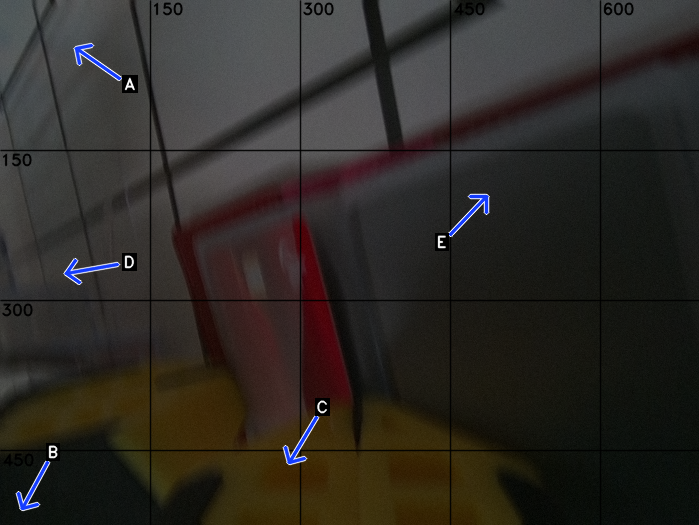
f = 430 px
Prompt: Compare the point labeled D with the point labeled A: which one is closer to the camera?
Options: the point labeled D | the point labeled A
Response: the point labeled A

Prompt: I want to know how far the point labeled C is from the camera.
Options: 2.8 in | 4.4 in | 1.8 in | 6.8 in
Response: 2.8 in

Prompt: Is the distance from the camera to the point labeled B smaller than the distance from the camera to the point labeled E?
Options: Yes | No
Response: No

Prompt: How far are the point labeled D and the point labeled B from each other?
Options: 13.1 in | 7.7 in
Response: 7.7 in

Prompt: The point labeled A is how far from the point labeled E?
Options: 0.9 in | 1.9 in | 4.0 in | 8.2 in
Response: 8.2 in

